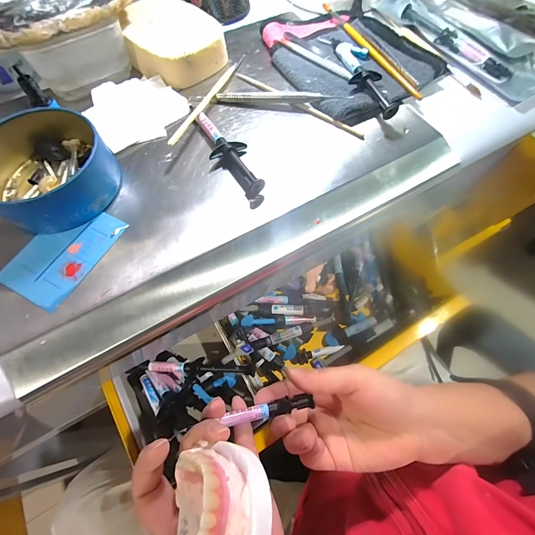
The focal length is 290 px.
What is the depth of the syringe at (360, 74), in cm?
28.7
